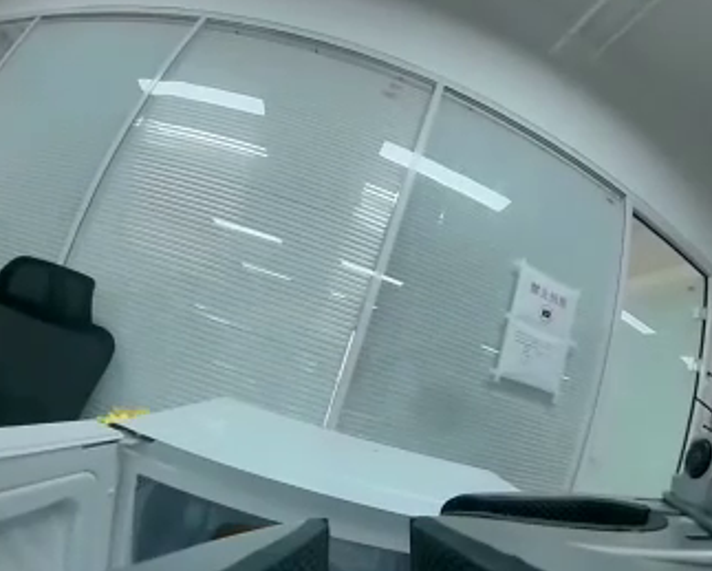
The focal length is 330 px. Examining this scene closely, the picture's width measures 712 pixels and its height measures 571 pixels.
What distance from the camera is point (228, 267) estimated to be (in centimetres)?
104.5

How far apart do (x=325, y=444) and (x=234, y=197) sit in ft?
3.146

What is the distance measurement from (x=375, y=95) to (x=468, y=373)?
111.5 centimetres

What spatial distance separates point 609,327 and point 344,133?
4.414 ft

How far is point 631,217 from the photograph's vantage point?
4.537 feet

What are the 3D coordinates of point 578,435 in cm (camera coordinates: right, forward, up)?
(93.0, 111.7, -58.3)

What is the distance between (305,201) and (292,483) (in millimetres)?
1030

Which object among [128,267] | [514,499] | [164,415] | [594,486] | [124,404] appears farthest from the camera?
[594,486]

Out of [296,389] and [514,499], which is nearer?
[514,499]

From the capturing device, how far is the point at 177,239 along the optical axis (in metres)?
1.040

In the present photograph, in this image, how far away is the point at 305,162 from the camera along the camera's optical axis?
1.168 metres

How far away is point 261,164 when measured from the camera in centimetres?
114.1

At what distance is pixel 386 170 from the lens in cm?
121.0

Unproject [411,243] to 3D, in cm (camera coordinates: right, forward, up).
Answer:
(18.9, 116.1, 14.8)

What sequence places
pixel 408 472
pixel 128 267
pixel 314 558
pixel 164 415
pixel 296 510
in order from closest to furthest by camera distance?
pixel 314 558 < pixel 296 510 < pixel 164 415 < pixel 408 472 < pixel 128 267

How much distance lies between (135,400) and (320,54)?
145.9 cm

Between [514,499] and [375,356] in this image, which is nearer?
[514,499]

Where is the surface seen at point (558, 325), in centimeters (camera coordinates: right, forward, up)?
(80.0, 118.6, -13.0)

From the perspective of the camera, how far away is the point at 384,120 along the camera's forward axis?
1259 mm

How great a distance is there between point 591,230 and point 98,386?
2.012 metres

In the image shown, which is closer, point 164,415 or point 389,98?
point 164,415

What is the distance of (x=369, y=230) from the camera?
3.767 feet

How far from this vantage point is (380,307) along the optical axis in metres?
1.095
